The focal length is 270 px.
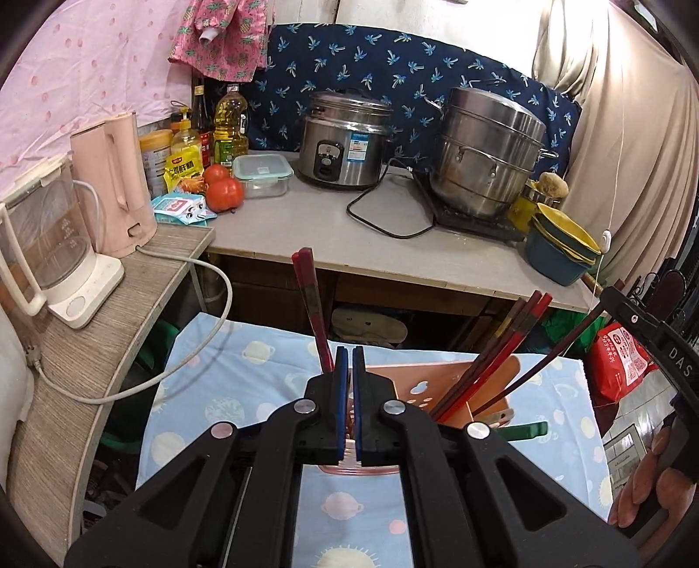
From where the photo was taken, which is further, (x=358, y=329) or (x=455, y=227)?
(x=358, y=329)

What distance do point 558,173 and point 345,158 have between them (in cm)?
81.5

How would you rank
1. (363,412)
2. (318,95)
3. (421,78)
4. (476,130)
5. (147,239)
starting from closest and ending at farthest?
(363,412) → (147,239) → (476,130) → (318,95) → (421,78)

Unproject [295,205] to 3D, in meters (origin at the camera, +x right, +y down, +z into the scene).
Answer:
(-0.130, -0.184, 0.609)

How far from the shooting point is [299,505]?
8.21 inches

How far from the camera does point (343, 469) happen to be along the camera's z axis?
0.790 ft

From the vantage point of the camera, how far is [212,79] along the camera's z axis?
62.4 cm

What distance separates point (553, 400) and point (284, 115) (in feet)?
3.690

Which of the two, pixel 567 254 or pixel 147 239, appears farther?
pixel 567 254

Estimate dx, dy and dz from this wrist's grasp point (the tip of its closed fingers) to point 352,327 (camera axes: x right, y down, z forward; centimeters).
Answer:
(0.8, 12.3, 81.8)

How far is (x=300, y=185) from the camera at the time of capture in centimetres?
70.6

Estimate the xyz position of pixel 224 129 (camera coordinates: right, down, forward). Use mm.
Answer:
(-356, -437, 610)

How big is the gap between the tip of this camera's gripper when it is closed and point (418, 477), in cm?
8.5

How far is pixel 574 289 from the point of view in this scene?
0.578m

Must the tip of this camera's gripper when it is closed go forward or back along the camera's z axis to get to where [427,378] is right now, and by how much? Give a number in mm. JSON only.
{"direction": "forward", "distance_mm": 90}

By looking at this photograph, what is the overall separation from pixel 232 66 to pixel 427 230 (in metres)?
0.817

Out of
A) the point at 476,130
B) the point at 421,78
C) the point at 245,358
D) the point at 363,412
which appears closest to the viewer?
the point at 363,412

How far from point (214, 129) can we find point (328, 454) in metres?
0.893

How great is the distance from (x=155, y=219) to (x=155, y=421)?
0.373 m

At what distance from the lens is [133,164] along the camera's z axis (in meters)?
0.262

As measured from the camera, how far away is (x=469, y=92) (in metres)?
0.467

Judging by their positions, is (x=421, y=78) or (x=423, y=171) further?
(x=423, y=171)

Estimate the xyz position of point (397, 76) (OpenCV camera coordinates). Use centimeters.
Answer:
(15.6, -68.4, 68.7)

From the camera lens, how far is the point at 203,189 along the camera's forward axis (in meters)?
0.548

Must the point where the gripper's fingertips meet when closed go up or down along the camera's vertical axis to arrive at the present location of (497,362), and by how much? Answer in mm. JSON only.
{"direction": "down", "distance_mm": 31}

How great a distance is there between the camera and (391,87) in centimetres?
71.8

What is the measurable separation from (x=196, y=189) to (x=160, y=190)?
12.9 cm
